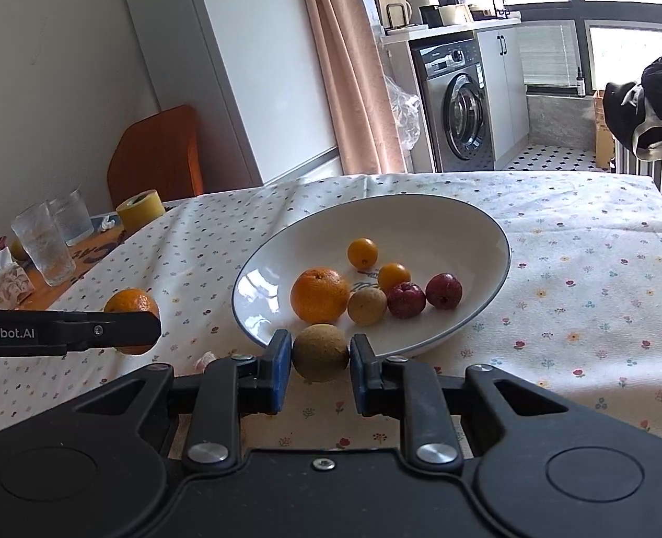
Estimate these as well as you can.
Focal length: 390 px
what depth is the yellow tape roll near 139,210 at
Answer:
577 millimetres
Depth to the brown round fruit near 320,351, please.
Answer:
127 millimetres
Give the depth of the plate near 416,226 relative to the camera.
Answer:
335 millimetres
